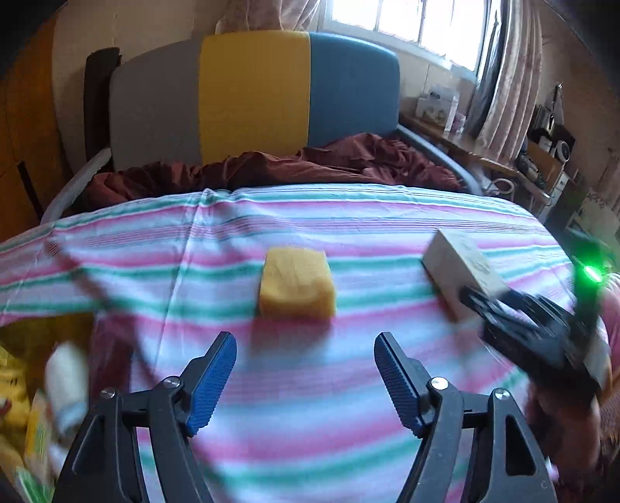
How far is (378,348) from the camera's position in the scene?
0.346 feet

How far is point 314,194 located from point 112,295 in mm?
288

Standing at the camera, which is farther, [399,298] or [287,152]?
[287,152]

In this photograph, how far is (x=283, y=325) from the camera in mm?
187

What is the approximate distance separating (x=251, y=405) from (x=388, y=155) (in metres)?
0.59

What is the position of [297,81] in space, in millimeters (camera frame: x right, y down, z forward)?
(-22, -632, 610)

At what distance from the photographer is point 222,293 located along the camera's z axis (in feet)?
0.68

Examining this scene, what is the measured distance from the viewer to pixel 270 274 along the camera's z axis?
183 millimetres

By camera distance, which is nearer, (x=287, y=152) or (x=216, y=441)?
(x=216, y=441)

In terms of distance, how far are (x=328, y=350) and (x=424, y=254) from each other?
167mm

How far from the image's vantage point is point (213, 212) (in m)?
0.29

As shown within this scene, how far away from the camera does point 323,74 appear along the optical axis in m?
0.61

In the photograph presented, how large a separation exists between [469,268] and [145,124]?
953 millimetres

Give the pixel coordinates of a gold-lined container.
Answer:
[39, 333]

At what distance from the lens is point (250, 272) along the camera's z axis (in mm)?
222

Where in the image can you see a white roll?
(66,381)

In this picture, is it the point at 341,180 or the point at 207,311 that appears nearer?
the point at 207,311

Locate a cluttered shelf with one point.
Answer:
[504, 163]

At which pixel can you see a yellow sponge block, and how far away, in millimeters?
[297, 288], 173 millimeters

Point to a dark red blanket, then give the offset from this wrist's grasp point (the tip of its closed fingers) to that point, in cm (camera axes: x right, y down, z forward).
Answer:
(271, 166), offset (-5.0, -19.5, 21.1)

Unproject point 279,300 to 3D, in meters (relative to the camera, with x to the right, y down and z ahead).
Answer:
(-0.017, 0.022, 0.168)

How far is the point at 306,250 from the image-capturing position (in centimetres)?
20.6
